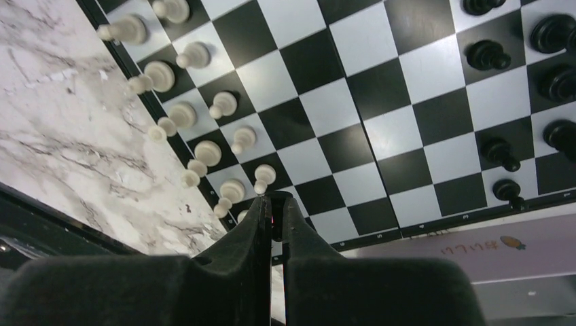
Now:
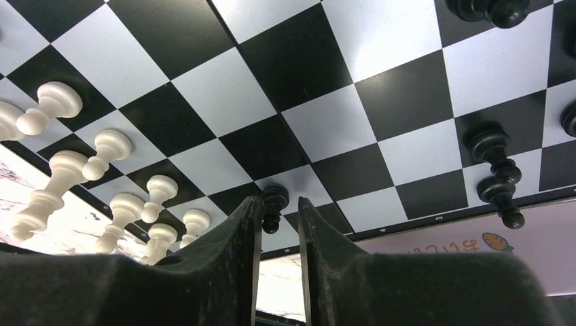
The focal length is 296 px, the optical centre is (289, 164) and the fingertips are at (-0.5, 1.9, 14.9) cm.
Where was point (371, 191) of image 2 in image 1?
[415, 188]
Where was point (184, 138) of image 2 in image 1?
[293, 136]
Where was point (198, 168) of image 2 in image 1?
[295, 160]
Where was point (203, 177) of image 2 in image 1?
[297, 169]
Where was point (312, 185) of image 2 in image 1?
[373, 180]
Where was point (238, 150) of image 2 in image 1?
[328, 148]
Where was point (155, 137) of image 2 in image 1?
[274, 134]
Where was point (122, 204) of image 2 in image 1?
[232, 186]
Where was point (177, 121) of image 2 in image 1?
[293, 124]
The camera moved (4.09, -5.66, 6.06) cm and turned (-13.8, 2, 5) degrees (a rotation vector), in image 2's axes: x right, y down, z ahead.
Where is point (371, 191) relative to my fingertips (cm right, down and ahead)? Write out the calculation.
Same point in image 1: (415, 188)
Lens distortion: small
Without the rotation = (415, 188) rotated by (13.8, -2, -5) degrees = (403, 106)
Shift in y = 106 - 191 = -85 px
Pixels from centre = 106 - 164 = -58 px
Depth = (focal length * move down - pixels from centre * move ahead) / shift = (296 * (-5.66) - (-58) * 6.06) / (-85) = (-1675.36 - (-351.48)) / (-85) = -1323.88 / (-85) = 15.6 cm
Right of the camera = (x - centre x) * depth / focal length = (371 - 289) * 15.6 / 296 = 4.3 cm
Down from the camera = (y - centre y) * depth / focal length = (191 - 164) * 15.6 / 296 = 1.4 cm
Offset = (right, down, depth) - fingertips = (4.3, 1.4, 15.6) - (-0.5, 1.9, 14.9) = (4.8, -0.5, 0.7) cm
Would the fingertips close on that exact spot? maybe
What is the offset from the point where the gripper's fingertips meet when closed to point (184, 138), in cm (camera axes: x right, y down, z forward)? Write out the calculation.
Same point in image 1: (293, 136)
Lens distortion: small
Without the rotation = (293, 136) rotated by (13.8, -2, -5) degrees = (277, 61)
Shift in x = 277 - 184 = 93 px
Pixels from centre = 277 - 289 = -12 px
Depth = (focal length * move right - pixels from centre * move ahead) / shift = (296 * 4.09 - (-12) * 6.06) / 93 = (1210.64 - (-72.72)) / 93 = 1283.36 / 93 = 13.8 cm
Right of the camera = (x - centre x) * depth / focal length = (184 - 289) * 13.8 / 296 = -4.9 cm
Down from the camera = (y - centre y) * depth / focal length = (138 - 164) * 13.8 / 296 = -1.2 cm
Offset = (right, down, depth) - fingertips = (-4.9, -1.2, 13.8) - (-0.5, 1.9, 14.9) = (-4.4, -3.1, -1.1) cm
Would the fingertips close on that exact spot? no
